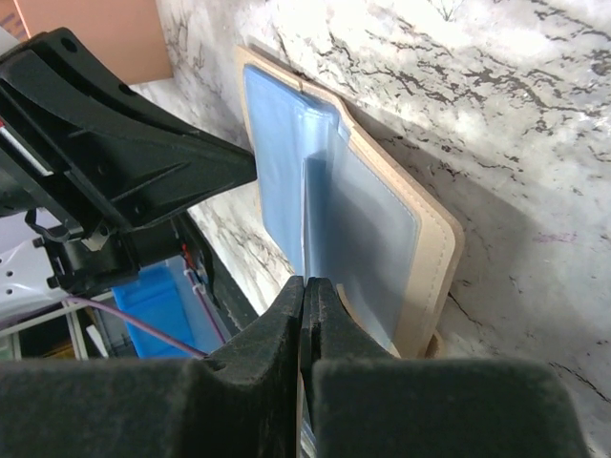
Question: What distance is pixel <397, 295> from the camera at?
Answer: 14.4 cm

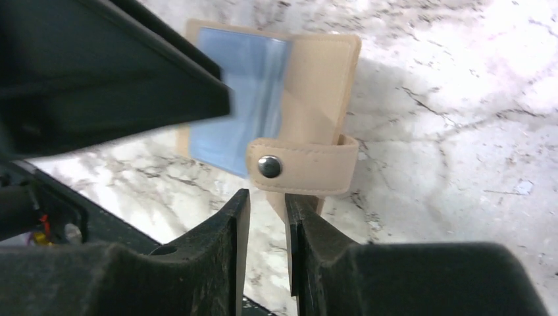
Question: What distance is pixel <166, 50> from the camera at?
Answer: 10.7 cm

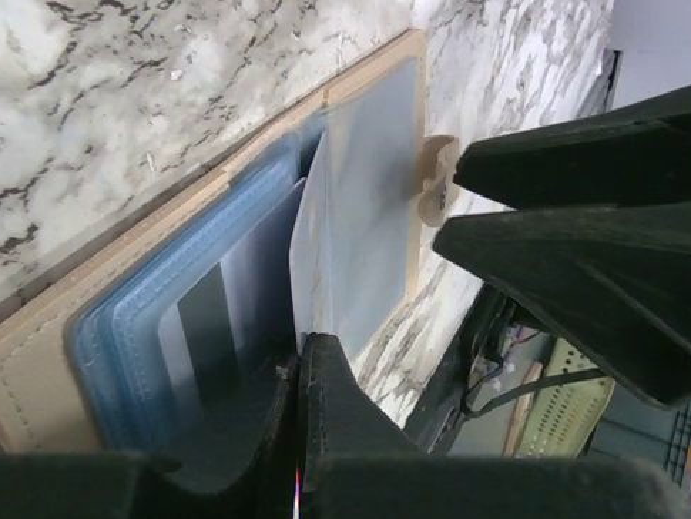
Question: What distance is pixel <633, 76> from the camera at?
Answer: 63.5 cm

